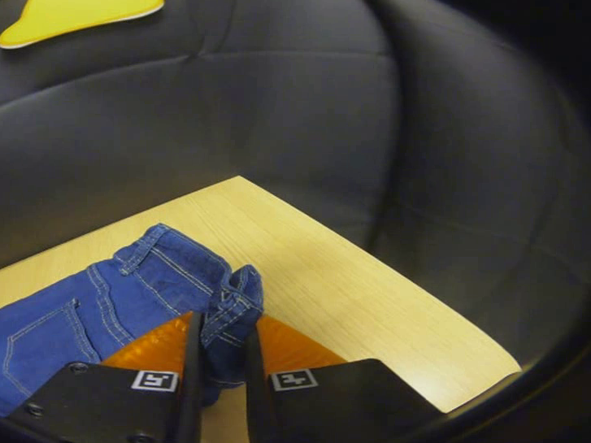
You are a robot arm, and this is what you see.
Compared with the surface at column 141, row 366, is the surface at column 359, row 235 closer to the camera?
No.
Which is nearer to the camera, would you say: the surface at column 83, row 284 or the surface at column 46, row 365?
The surface at column 46, row 365 is closest.
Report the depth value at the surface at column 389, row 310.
18.7 centimeters.
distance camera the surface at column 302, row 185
About 42.6 centimeters.
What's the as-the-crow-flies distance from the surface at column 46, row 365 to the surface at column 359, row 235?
Close to 54.6 centimeters.
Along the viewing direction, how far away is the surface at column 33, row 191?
The camera is 16.5 centimeters from the surface at column 33, row 191.
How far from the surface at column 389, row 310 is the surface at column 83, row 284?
Estimated: 25.0 centimeters.
